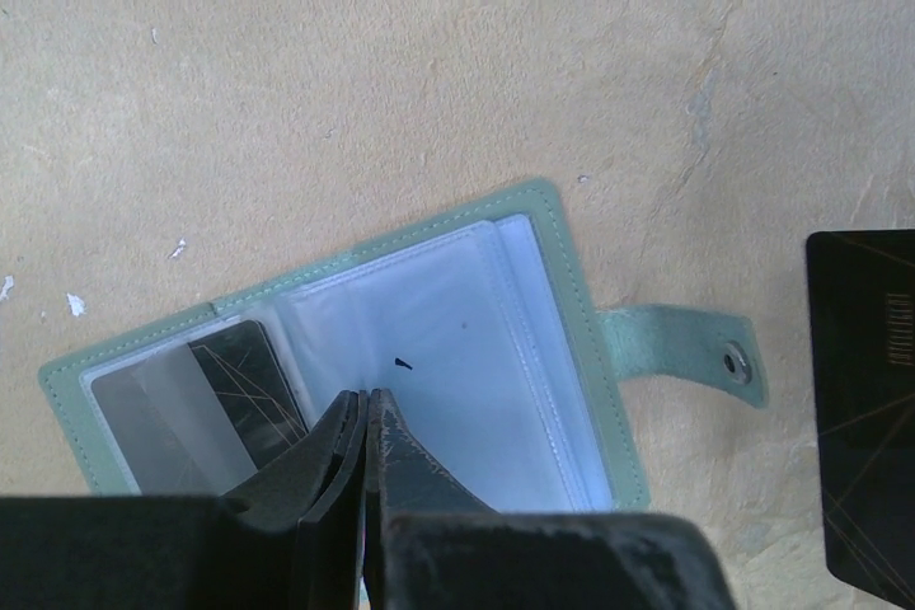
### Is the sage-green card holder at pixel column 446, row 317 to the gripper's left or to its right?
right

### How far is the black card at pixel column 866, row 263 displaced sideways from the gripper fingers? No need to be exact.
10 cm right

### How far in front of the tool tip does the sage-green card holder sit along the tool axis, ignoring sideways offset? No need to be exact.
2 cm

